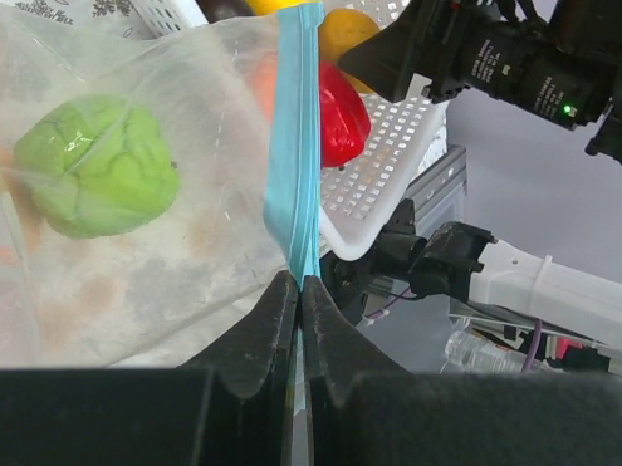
[request] distance from camera to the spot at column 333, row 124? Use a full sentence.
[reply] The estimated depth of the spot at column 333, row 124 from the camera is 43.0 cm.
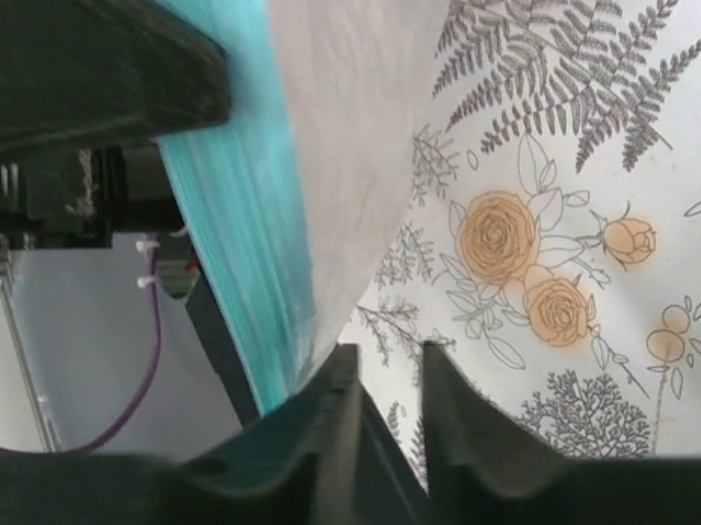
[request] distance from camera to the spot at column 286, row 474? Use a full sentence.
[reply] The estimated depth of the spot at column 286, row 474 from the camera is 6.9 cm.
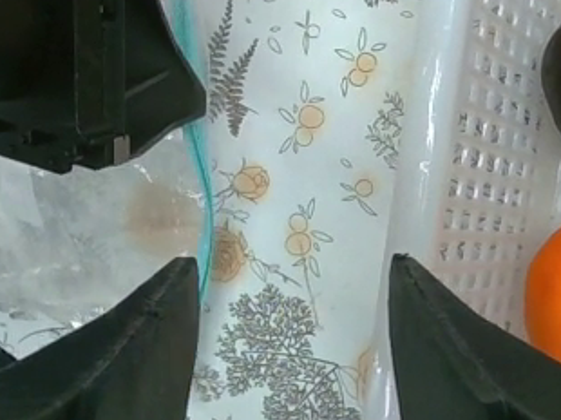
[request] distance from camera to the spot at column 55, row 261? Use a full sentence.
[reply] The estimated depth of the spot at column 55, row 261 from the camera is 39.8 cm.
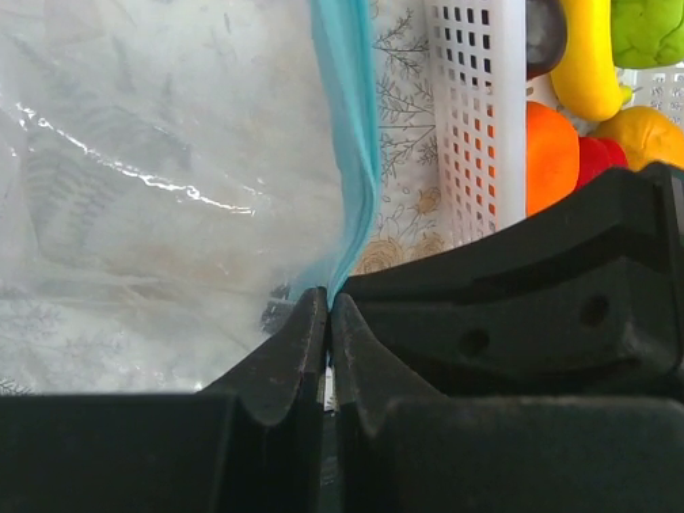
[request] distance from camera to the spot at column 508, row 236? Use a full sentence.
[reply] The estimated depth of the spot at column 508, row 236 from the camera is 15.3 cm.
